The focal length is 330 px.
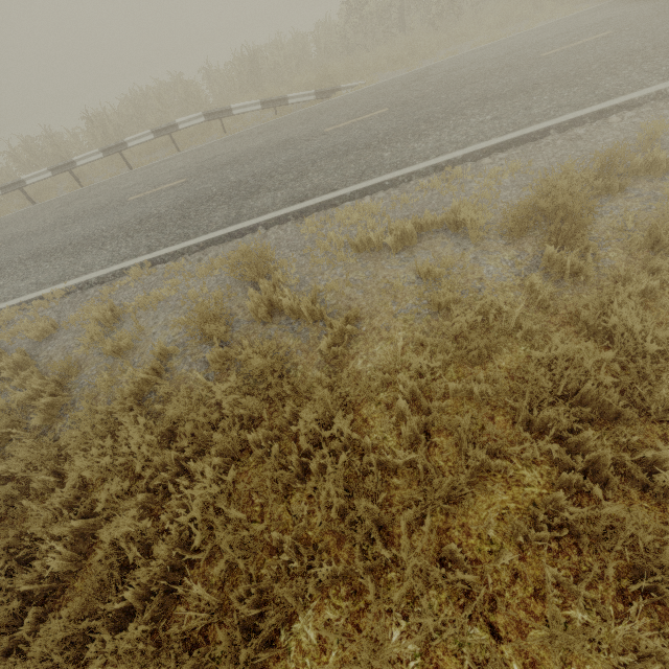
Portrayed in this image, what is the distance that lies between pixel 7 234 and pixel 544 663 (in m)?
14.9

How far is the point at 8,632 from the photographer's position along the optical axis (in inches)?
115

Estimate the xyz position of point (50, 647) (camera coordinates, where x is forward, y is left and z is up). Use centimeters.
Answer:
(251, 213, -235)

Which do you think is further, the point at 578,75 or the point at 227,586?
the point at 578,75

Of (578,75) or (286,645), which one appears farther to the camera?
(578,75)

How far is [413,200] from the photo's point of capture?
605 cm

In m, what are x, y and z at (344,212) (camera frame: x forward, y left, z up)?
(6.10, -0.18, 2.22)

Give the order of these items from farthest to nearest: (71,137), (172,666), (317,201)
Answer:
(71,137)
(317,201)
(172,666)

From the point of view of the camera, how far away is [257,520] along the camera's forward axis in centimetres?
323

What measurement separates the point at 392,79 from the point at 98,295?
11121 mm

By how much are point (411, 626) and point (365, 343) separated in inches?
107

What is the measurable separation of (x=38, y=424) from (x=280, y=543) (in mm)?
4161

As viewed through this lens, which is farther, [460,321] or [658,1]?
[658,1]

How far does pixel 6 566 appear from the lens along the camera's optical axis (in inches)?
123

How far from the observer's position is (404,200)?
6.04 m

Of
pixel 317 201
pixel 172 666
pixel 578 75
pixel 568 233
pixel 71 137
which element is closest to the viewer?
pixel 172 666

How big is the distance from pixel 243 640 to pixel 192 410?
237cm

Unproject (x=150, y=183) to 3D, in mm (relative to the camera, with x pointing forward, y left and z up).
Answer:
(10039, 5537, 4533)

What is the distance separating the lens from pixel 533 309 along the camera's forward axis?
3.98 metres

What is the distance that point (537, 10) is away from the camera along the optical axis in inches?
522

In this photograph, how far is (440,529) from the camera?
2.80m

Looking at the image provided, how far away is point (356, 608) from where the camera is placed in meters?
2.60

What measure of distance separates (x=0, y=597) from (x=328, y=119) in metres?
11.2
